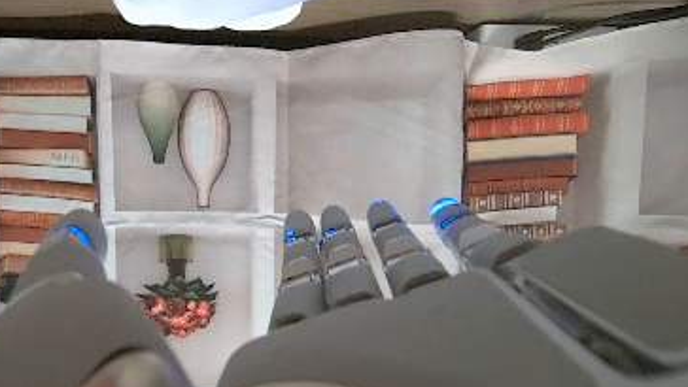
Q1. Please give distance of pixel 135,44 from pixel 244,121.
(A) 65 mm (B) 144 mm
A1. (B)

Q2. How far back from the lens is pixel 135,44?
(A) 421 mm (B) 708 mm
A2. (A)

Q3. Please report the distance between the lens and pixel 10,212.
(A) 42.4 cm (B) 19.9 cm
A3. (A)

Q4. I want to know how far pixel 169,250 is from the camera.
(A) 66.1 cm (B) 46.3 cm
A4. (B)

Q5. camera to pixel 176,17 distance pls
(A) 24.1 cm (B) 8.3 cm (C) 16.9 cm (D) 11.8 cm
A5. (C)

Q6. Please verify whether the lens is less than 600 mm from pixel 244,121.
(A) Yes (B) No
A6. (A)

